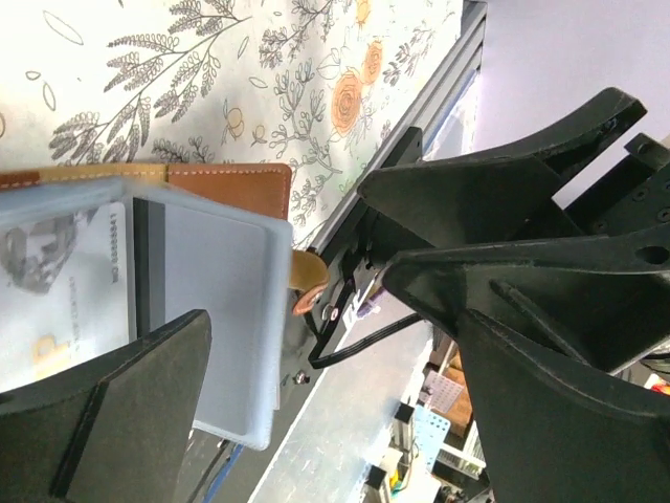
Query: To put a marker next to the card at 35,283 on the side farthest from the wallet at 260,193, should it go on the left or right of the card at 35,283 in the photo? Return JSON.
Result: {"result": "left"}
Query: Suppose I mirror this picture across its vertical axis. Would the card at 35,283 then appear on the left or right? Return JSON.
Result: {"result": "right"}
